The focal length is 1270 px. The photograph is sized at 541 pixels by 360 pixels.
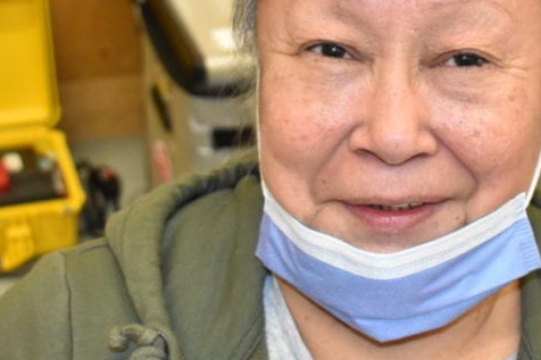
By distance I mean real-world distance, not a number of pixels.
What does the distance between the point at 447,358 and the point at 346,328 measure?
103 mm

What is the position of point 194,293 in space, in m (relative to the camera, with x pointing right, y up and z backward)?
(-0.07, -0.11, -1.24)

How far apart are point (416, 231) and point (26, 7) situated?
64.0 inches

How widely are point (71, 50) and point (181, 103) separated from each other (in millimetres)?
755

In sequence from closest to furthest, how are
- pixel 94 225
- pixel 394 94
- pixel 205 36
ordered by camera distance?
pixel 394 94 → pixel 205 36 → pixel 94 225

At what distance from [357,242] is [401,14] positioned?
0.21 meters

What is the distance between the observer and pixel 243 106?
143 centimetres

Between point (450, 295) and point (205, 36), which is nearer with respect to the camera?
point (450, 295)

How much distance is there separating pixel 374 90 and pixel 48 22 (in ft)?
5.01

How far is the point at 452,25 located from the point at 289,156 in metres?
0.19

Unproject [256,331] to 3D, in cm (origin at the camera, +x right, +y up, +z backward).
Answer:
(-1, -14, -121)

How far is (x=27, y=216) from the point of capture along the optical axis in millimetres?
2372

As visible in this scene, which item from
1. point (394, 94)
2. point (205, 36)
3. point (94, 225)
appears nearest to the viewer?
point (394, 94)

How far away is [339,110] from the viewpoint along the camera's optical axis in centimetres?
111

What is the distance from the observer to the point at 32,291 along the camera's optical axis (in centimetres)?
121

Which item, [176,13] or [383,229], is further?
[176,13]

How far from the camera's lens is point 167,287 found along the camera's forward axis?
4.07 feet

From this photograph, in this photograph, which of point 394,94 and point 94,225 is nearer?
point 394,94

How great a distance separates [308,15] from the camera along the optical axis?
3.71 feet

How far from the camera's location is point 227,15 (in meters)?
2.19

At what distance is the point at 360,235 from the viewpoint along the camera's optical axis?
1.14 m

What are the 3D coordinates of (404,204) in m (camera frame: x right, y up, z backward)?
(0.12, -0.02, -1.13)

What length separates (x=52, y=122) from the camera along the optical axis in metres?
2.63
